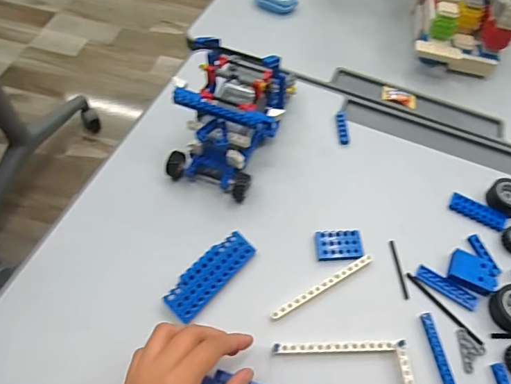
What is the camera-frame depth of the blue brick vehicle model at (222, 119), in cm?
46.8
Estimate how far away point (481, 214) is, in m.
0.481
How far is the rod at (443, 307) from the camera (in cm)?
41.7
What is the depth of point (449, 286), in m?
0.426
